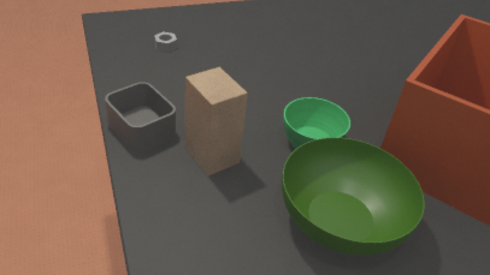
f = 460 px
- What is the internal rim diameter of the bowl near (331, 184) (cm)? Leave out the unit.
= 16.1
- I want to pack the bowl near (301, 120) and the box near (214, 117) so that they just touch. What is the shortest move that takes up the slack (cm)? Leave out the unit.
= 7.1
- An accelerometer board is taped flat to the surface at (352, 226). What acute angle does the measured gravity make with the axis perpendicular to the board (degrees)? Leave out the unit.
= 0
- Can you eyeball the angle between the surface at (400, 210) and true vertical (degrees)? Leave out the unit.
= 42
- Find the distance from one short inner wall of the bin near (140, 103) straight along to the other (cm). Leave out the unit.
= 8.6
